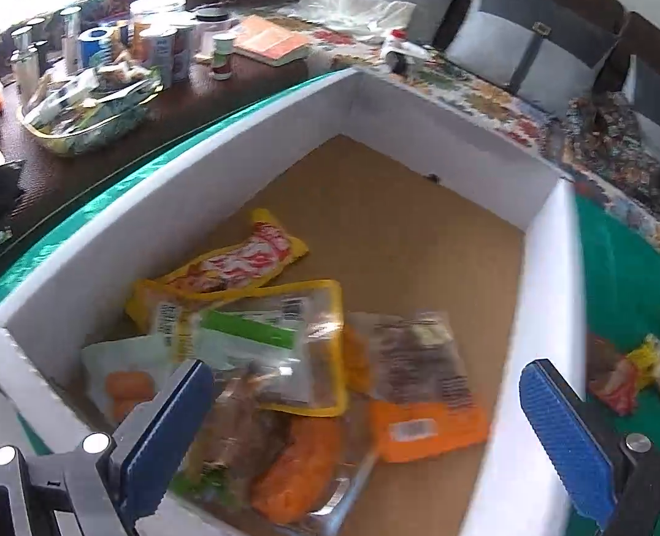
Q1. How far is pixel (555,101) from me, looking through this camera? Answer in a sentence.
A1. In camera coordinates, pixel (555,101) has a depth of 108.4 cm.

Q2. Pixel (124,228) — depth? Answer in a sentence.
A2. Pixel (124,228) appears at a camera distance of 22.7 cm.

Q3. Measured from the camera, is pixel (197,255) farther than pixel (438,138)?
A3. no

